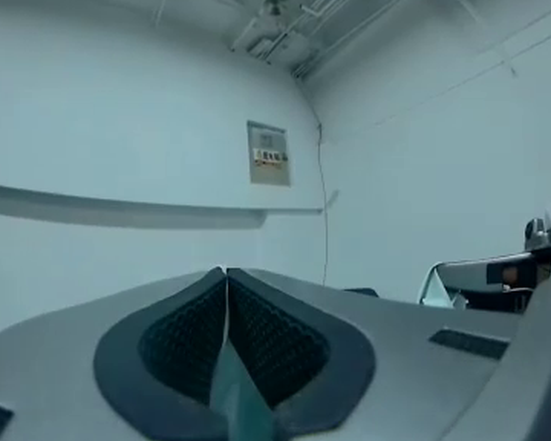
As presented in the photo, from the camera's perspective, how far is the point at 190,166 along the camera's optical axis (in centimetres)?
138.3

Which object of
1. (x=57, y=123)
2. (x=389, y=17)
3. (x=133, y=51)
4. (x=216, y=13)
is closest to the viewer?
(x=57, y=123)

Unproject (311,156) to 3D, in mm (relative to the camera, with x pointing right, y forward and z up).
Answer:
(362, 2210, 600)

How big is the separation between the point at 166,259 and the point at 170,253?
50 millimetres

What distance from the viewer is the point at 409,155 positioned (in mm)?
1710

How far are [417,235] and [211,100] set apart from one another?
6.070 ft

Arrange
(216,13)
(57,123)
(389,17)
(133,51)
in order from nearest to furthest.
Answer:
(57,123)
(133,51)
(216,13)
(389,17)

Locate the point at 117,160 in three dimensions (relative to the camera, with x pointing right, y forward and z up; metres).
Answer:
(-0.888, 1.069, 0.309)

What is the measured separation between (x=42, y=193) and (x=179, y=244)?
0.92 m

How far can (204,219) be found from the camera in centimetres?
160.0

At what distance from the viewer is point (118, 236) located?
1.20 meters

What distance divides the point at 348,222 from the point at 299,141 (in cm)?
86.4

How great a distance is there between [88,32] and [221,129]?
122.4 cm

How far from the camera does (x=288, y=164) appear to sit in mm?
2024

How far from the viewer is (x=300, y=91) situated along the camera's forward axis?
227.2 centimetres

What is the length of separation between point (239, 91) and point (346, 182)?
1.26 metres

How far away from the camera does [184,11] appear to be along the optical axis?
1251mm

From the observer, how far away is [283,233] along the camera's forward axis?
6.428 ft

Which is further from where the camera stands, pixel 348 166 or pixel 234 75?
pixel 348 166

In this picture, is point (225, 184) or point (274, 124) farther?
point (274, 124)

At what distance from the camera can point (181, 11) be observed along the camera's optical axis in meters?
1.24

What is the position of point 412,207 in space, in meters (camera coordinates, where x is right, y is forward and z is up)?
(1.044, 1.732, 0.059)
